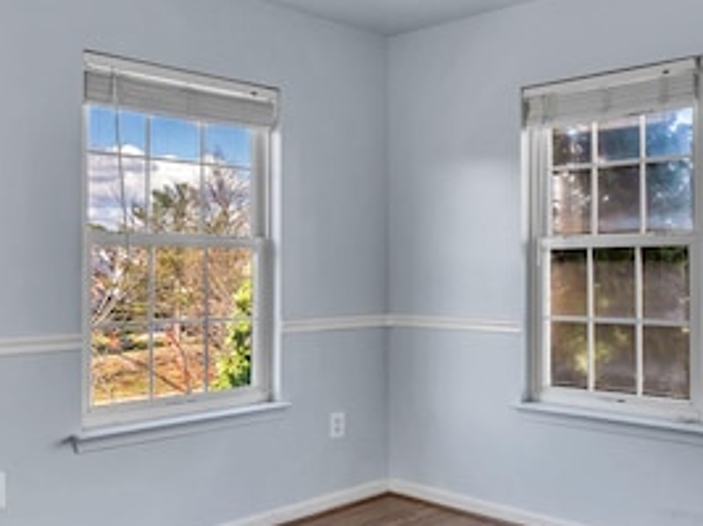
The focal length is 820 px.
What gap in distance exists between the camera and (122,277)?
3743 mm

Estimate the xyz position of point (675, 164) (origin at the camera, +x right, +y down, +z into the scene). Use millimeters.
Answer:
(1406, -431, 3354)

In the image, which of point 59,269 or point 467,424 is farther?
point 467,424

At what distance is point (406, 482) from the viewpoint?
448 centimetres

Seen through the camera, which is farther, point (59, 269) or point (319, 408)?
point (319, 408)

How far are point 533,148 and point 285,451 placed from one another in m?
1.91

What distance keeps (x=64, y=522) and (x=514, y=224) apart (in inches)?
89.5

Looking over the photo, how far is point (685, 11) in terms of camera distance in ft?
10.6

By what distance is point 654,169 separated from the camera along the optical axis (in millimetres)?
3438

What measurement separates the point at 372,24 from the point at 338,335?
5.39 feet

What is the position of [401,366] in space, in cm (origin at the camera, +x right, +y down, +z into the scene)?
(30, 57, 452)

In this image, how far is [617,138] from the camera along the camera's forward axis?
3.61 m

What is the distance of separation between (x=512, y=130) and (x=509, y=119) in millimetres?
57

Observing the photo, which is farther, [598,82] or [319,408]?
[319,408]

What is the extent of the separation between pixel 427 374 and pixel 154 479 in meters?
1.42

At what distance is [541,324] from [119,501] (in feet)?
6.52

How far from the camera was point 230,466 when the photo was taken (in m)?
3.98

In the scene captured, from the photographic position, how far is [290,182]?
4.21m

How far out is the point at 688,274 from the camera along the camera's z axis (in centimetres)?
328

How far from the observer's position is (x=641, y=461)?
11.1 feet

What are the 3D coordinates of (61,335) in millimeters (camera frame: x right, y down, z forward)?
(-1086, 282, 3520)
